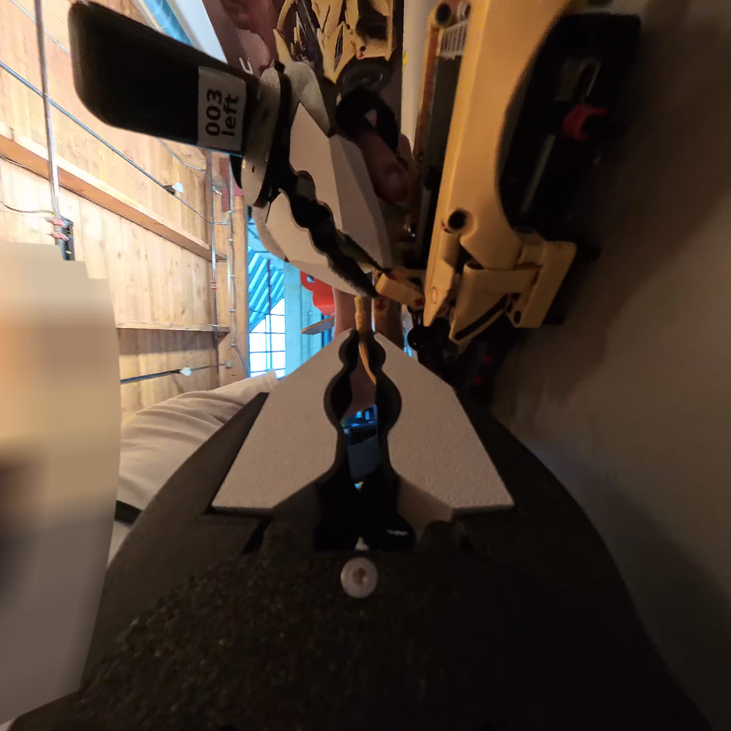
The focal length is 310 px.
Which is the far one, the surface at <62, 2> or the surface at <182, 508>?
surface at <62, 2>
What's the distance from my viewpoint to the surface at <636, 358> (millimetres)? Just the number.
81
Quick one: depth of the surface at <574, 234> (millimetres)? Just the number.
105
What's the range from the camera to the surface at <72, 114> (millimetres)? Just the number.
2797
